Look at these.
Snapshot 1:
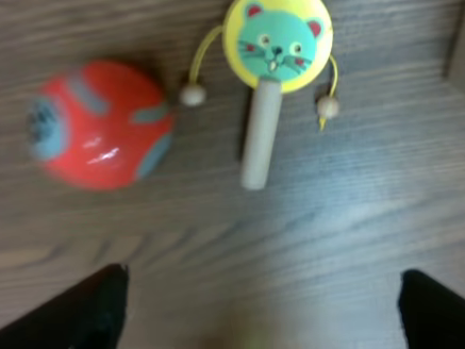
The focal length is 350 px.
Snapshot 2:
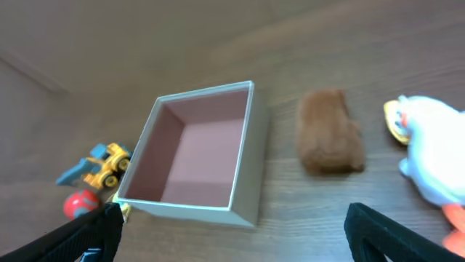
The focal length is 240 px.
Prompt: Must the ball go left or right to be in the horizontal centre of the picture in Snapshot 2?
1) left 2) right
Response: 2)

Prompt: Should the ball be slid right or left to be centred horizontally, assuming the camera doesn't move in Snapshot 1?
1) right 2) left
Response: 1)

